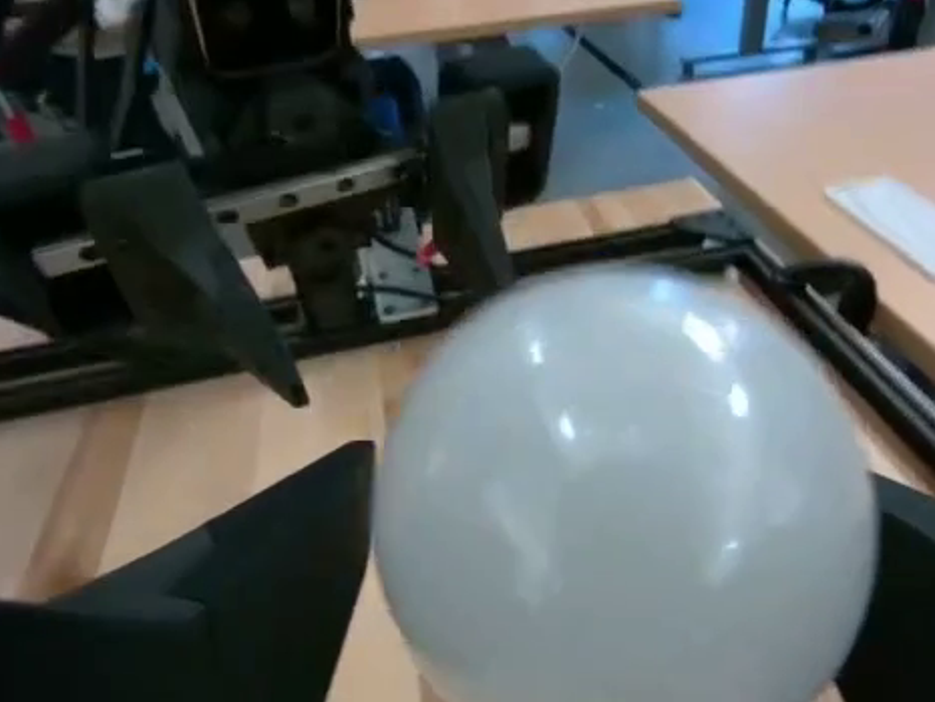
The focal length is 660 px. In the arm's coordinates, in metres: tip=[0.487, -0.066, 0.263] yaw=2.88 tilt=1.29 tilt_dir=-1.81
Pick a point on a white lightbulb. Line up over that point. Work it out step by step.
White lightbulb: pixel (620, 481)
Where the gripper would land: (589, 468)
Gap right in the image ≈ 0.001 m
Gap up in the image ≈ -0.029 m
Image right, in the arm's axes = (cos(yaw), sin(yaw)) = (cos(2.88), sin(2.88)) = (-0.966, 0.259)
Image up, in the arm's axes = (-sin(yaw), cos(yaw)) = (-0.259, -0.966)
Move = gap right × image right + gap up × image up = 0.001 × (-0.966, 0.259) + (-0.029) × (-0.259, -0.966) = (0.007, 0.028) m
Goal = tip + move = (0.487, -0.066) + (0.007, 0.028) = (0.494, -0.038) m
Distance to move = √(0.007² + 0.028²) = 0.029 m
Lined up to begin with (within 0.02 m)? 0.029 ≥ 0.02, so no
